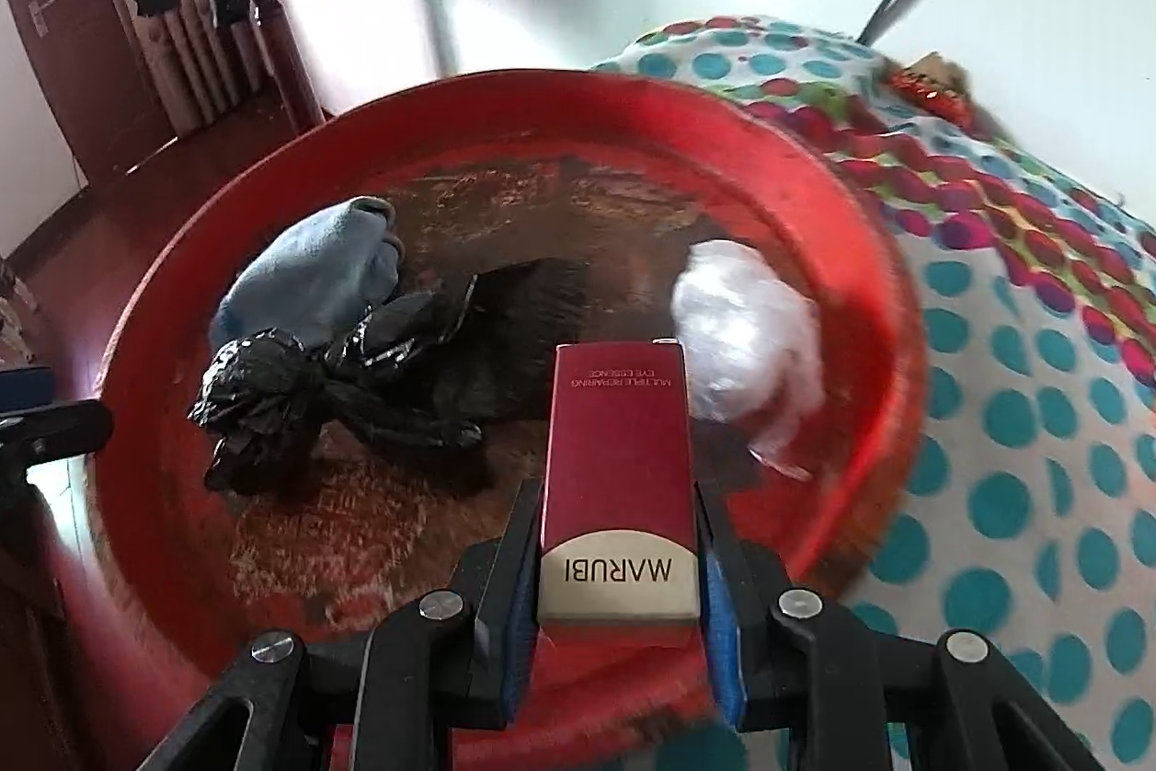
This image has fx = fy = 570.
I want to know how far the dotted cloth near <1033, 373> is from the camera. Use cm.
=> Its depth is about 19.1 centimetres.
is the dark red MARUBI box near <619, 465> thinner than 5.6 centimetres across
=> Yes.
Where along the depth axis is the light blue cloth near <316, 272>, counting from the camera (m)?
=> Approximately 0.200 metres.
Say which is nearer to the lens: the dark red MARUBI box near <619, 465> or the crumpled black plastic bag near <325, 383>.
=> the dark red MARUBI box
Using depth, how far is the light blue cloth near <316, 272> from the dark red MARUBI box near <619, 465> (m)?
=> Somewhere around 0.161 metres.
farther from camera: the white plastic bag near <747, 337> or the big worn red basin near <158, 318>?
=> The big worn red basin is more distant.
